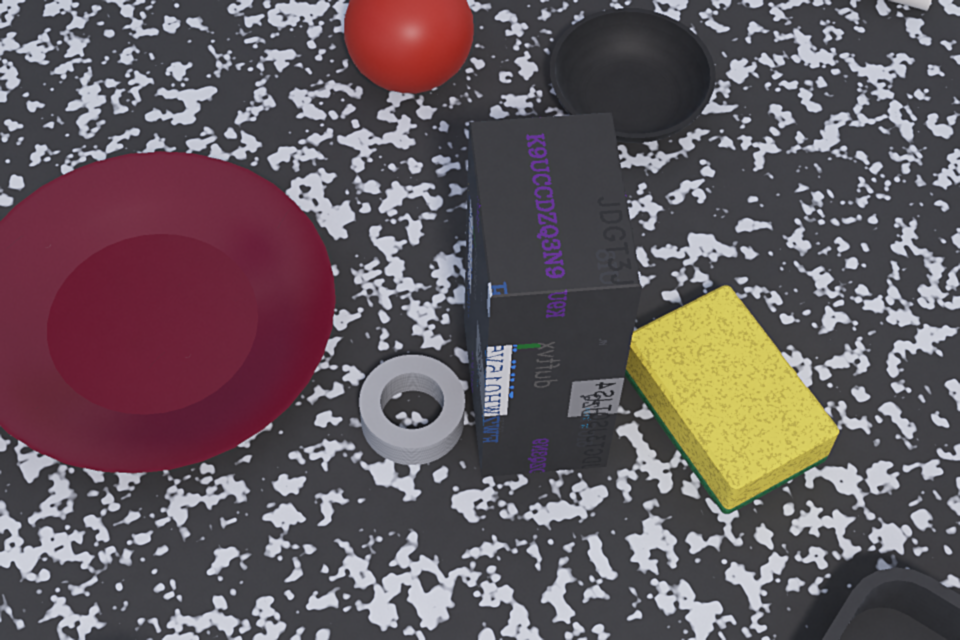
Judging from the image, how far is the box at [547, 291] from the bowl at [633, 72]?
=> 31.1 cm or so.
Pick the farther one: the box at [547, 291] or the point at [483, 27].
=> My answer is the point at [483, 27].
Give me the depth of the point at [117, 188].
=> About 88.7 cm.
